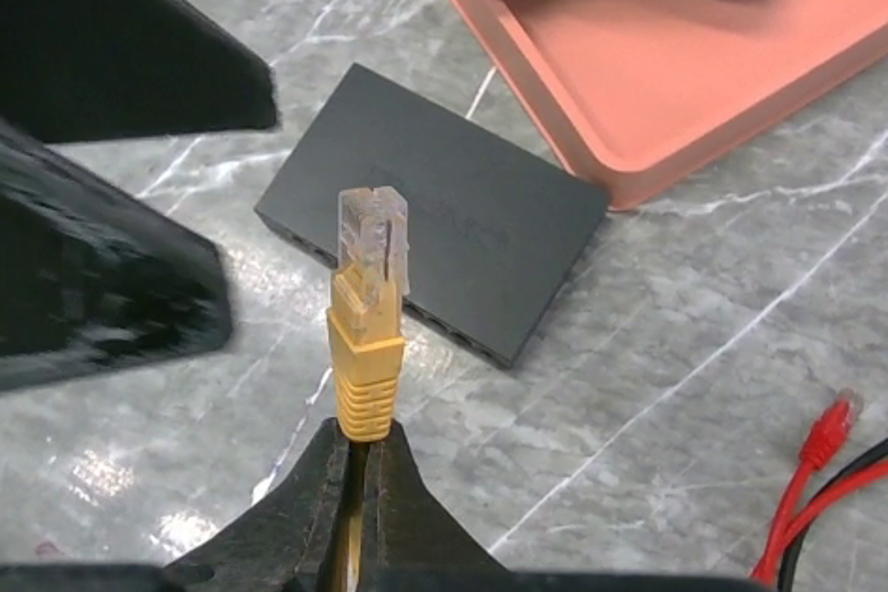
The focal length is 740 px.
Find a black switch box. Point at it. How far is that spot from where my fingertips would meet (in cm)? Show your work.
Where the fingertips would meet: pixel (361, 439), depth ≈ 14.9 cm
Black switch box: pixel (430, 211), depth ≈ 38.1 cm
Ahead = object depth - fingertip depth = 38.1 - 14.9 = 23.2 cm
Right of the fingertips ≈ 2.8 cm
Down from the fingertips ≈ -8.9 cm
Straight-line distance = sqrt(ahead^2 + right^2 + down^2) = sqrt(23.2^2 + 2.8^2 + (-8.9)^2) = 25.0 cm
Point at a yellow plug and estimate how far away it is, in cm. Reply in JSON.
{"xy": [370, 277], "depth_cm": 11.1}
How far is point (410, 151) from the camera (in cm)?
38.9
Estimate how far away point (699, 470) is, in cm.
36.3
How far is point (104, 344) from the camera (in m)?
0.086
